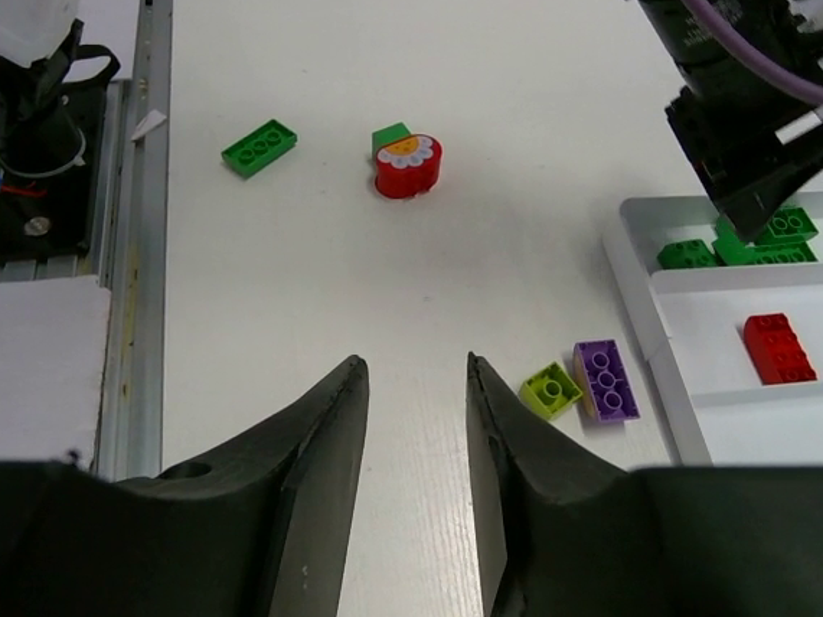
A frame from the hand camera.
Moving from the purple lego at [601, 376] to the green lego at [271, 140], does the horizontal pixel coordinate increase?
No.
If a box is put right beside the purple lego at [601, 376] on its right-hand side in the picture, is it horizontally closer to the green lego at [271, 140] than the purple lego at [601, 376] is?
No.
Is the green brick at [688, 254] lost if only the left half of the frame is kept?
Yes.
